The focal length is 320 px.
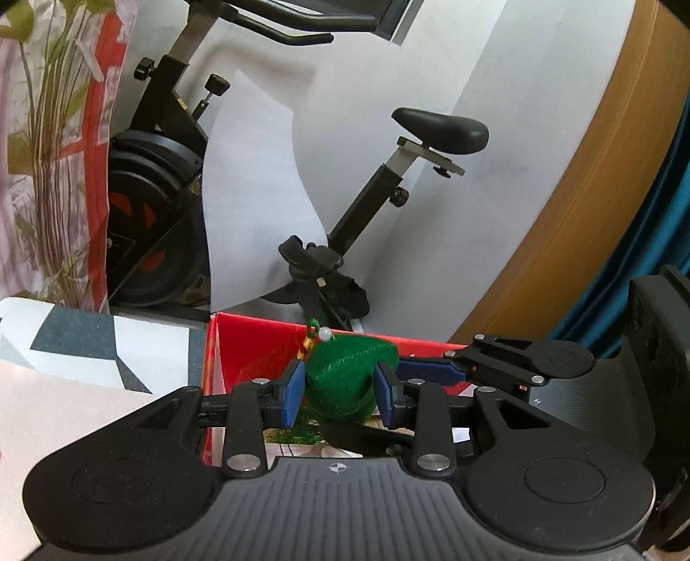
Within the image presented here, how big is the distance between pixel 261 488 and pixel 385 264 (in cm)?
120.8

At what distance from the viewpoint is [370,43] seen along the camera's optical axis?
76.2 centimetres

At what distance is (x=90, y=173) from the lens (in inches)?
16.43

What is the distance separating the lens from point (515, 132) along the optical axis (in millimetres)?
686

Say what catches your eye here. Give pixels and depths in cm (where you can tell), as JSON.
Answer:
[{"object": "green stuffed fabric pouch", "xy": [345, 383], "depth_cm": 14.7}, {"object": "teal curtain", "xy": [664, 215]}, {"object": "open red box", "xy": [255, 345], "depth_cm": 23.2}, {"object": "black exercise bike", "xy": [172, 181], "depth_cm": 63.2}]

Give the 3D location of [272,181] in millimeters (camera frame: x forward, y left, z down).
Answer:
(770, 166, -275)

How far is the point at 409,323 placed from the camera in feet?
3.368

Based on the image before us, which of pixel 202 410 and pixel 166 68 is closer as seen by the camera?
pixel 202 410

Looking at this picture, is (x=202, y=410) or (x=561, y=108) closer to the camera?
(x=202, y=410)

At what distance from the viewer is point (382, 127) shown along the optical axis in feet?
3.127

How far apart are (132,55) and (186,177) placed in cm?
33.6

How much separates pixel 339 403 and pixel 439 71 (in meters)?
1.093

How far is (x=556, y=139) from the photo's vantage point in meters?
0.561

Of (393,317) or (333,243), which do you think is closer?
(333,243)

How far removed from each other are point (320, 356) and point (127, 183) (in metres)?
0.711

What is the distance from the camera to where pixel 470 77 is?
0.861 meters

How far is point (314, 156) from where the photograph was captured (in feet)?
3.142

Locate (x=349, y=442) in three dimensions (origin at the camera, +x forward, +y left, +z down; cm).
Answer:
(14.8, -0.5, 7.5)
